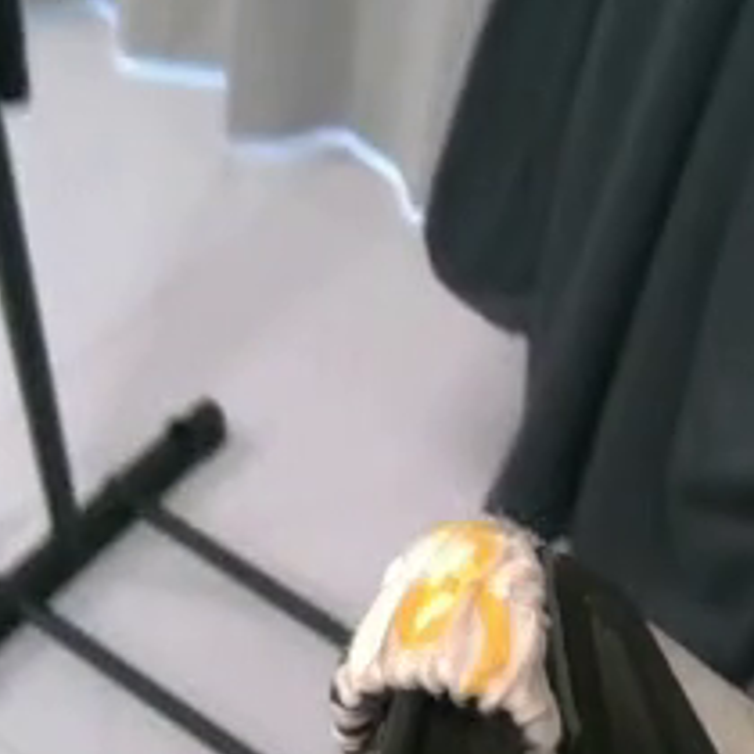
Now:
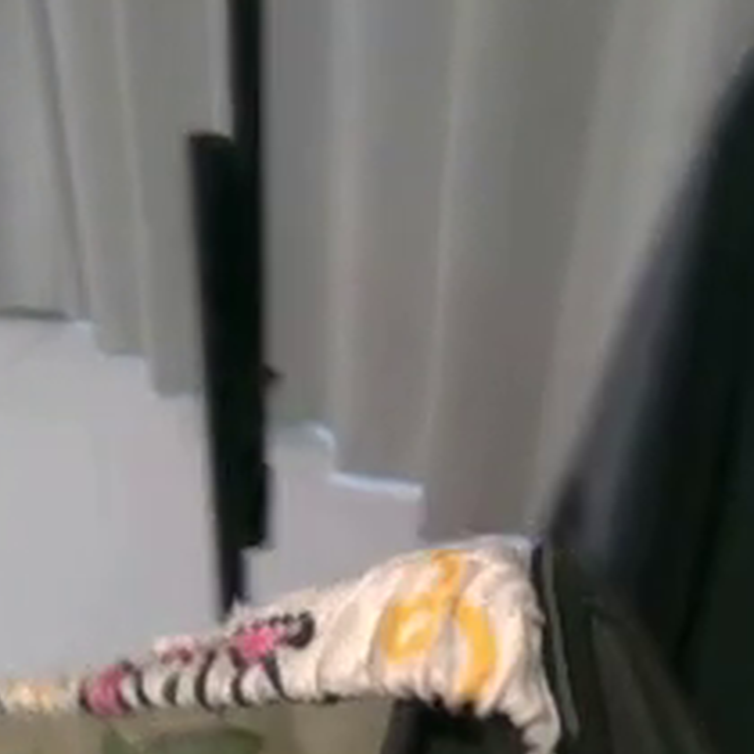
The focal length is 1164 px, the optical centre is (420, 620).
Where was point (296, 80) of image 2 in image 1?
out of view
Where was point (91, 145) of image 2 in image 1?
out of view
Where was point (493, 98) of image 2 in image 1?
out of view
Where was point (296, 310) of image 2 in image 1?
out of view
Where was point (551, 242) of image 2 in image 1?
out of view
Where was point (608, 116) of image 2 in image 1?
out of view
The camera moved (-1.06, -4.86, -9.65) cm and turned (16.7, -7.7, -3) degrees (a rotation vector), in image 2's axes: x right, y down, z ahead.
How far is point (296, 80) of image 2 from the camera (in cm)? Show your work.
In image 1: out of view, so can't triangulate
Depth by eye ≈ 139.0 cm
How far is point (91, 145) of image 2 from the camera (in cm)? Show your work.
In image 1: out of view, so can't triangulate
Depth by eye ≈ 165.6 cm
